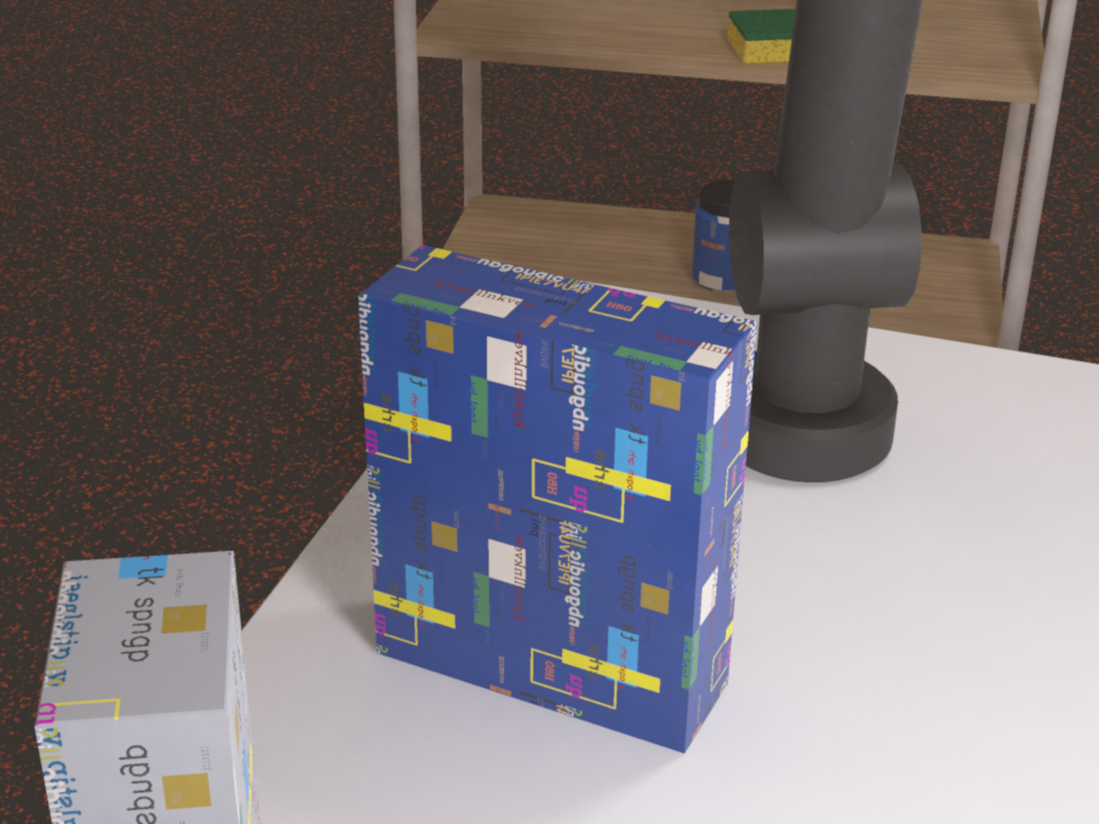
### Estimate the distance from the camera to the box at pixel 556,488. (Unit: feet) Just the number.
2.5

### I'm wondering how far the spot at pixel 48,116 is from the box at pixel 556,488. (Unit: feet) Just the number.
8.2

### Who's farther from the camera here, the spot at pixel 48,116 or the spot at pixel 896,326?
spot at pixel 48,116

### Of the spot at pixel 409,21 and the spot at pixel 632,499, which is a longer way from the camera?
spot at pixel 409,21

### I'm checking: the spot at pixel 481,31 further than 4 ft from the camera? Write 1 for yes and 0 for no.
1

